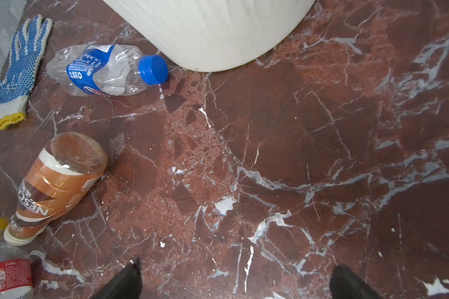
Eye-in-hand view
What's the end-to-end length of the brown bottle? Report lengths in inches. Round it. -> About 7 inches.
